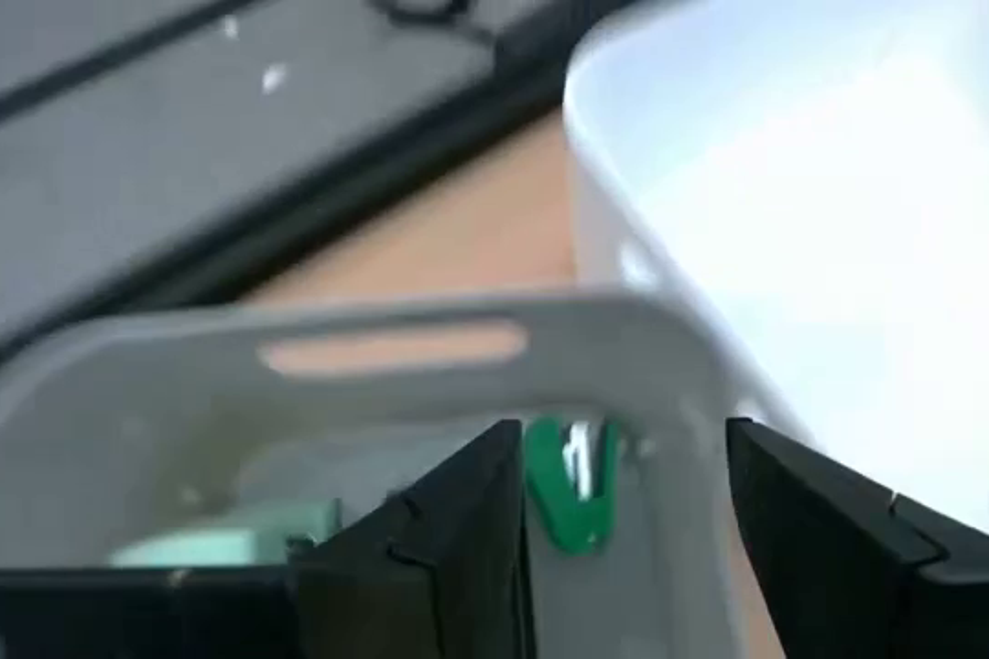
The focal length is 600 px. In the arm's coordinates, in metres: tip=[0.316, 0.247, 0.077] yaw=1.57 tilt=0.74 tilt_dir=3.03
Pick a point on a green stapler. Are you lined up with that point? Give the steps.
Green stapler: pixel (577, 486)
Spot straight below the gripper: (581, 488)
Gap right in the picture ≈ -0.001 m
Gap up in the picture ≈ 0.001 m
Picture right, in the arm's axes = (cos(yaw), sin(yaw)) = (cos(1.57), sin(1.57)) = (0.001, 1.000)
Picture up, in the arm's axes = (-sin(yaw), cos(yaw)) = (-1.000, 0.001)
Move = gap right × picture right + gap up × picture up = -0.001 × (0.001, 1.000) + 0.001 × (-1.000, 0.001) = (-0.001, -0.001) m
New position = tip + move = (0.316, 0.247) + (-0.001, -0.001) = (0.315, 0.246) m
Distance to move = √((-0.001)² + (-0.001)²) = 0.001 m
Lined up (within 0.02 m)? 0.001 < 0.02, so yes
